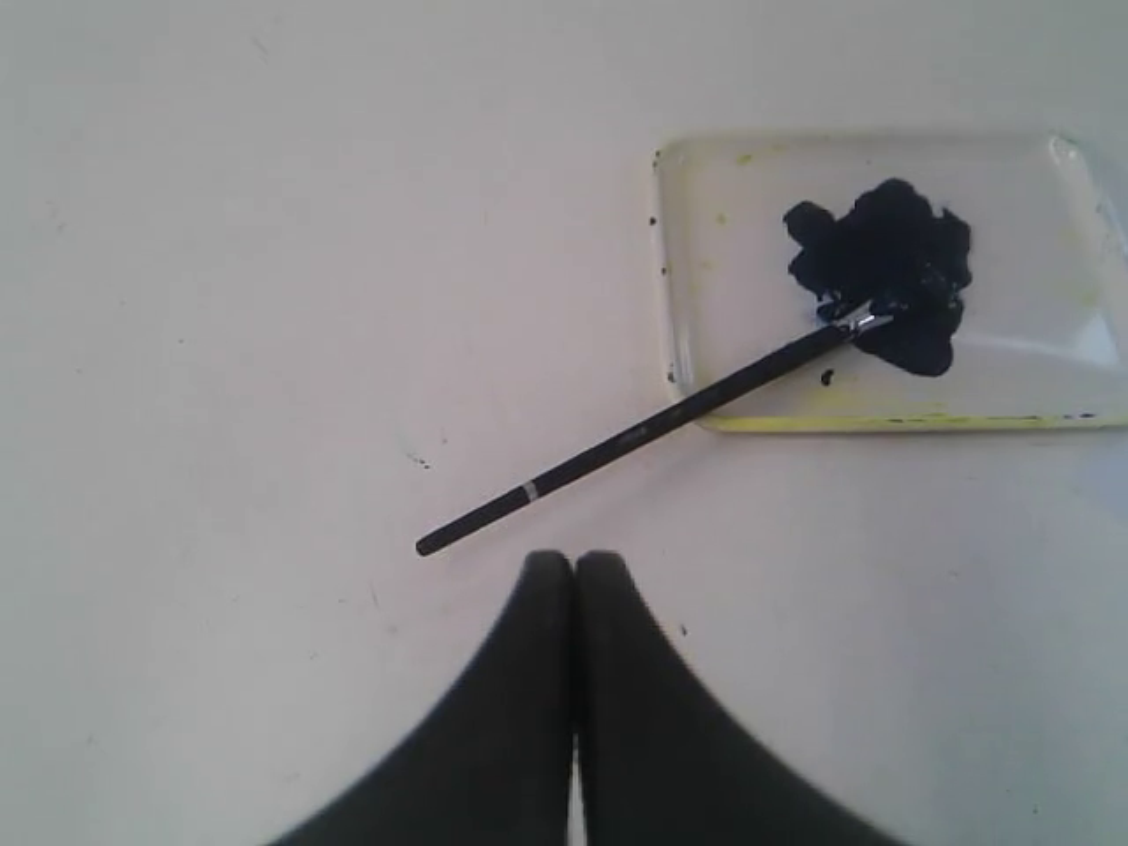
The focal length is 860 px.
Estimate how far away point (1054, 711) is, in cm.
37.4
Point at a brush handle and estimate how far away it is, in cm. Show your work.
Location: (832, 335)
Opposite edges: (417, 547), (850, 327)
Span in pixels = √((850 − 417)² + (547 − 327)²) = 486 px
True span ≈ 24.6 cm
Depth = focal length × true span ÷ span in pixels = 860 × 24.6 ÷ 486 = 43.5 cm
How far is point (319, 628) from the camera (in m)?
0.387
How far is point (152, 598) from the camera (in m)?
0.393
